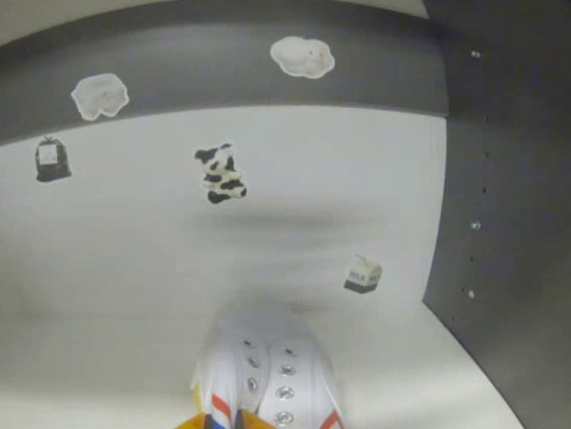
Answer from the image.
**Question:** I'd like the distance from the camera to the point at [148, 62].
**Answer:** 0.222 m

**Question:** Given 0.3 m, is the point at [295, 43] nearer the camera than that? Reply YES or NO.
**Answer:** YES

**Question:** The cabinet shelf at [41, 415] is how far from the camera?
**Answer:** 0.142 m

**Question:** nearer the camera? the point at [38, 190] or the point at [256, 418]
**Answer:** the point at [256, 418]

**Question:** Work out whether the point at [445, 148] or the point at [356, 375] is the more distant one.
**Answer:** the point at [445, 148]

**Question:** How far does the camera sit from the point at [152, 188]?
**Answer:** 0.249 m

